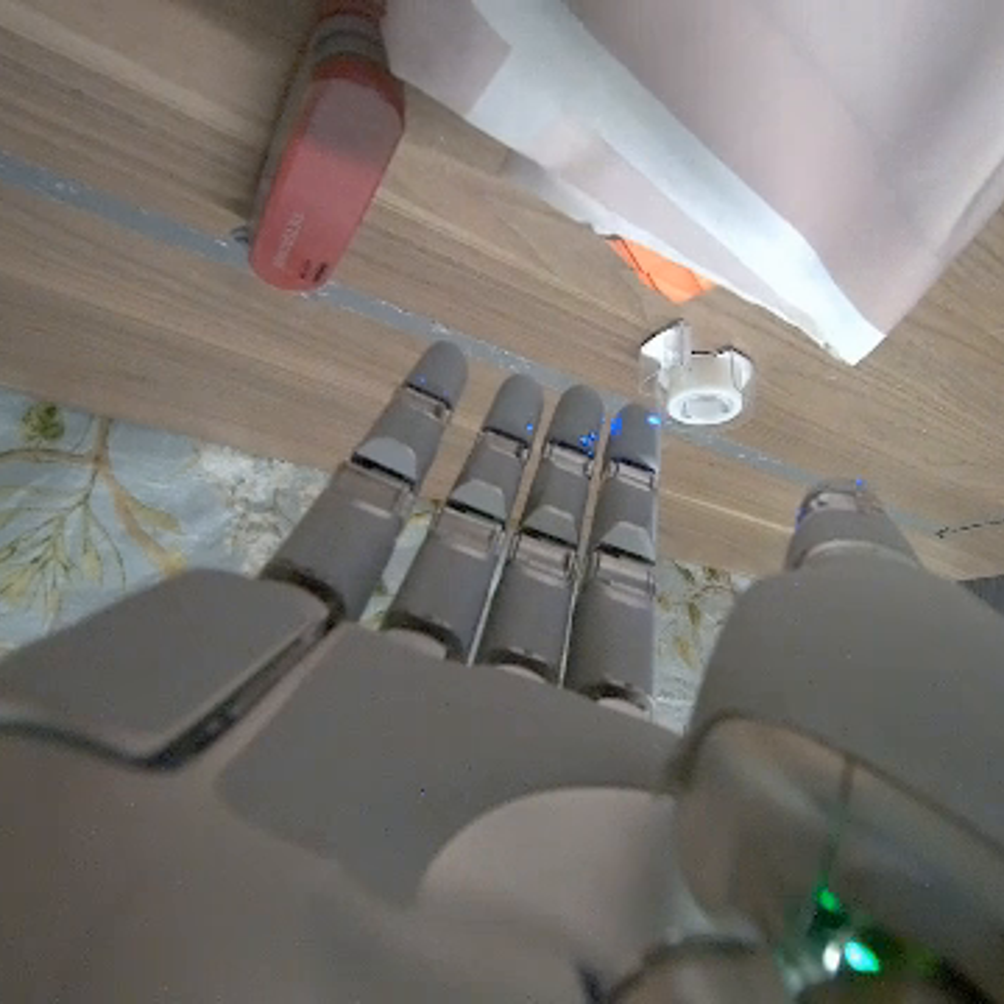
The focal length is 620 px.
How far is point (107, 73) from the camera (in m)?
0.209
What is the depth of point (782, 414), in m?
0.406
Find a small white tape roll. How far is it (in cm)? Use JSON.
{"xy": [706, 377], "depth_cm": 33.8}
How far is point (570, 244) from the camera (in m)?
0.270
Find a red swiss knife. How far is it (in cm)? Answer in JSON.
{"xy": [330, 135], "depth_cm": 19.0}
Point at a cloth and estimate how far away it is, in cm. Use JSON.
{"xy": [785, 126], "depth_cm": 16.2}
